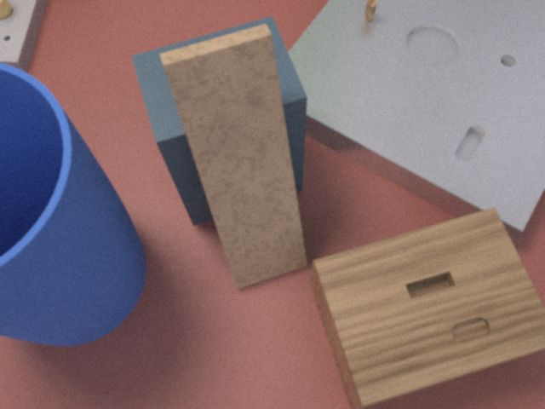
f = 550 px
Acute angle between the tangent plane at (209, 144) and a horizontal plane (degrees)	69
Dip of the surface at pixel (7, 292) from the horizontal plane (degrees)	90
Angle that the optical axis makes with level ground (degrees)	67
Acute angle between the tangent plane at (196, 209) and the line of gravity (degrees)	0
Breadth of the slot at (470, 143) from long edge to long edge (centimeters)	1.0
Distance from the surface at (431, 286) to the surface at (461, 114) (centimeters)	11.1
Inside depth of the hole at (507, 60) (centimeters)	0.6
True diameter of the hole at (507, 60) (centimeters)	0.9
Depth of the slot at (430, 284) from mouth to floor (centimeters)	0.8
